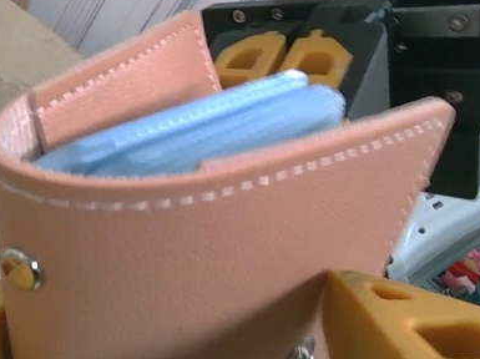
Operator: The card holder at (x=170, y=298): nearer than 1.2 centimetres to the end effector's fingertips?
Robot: no
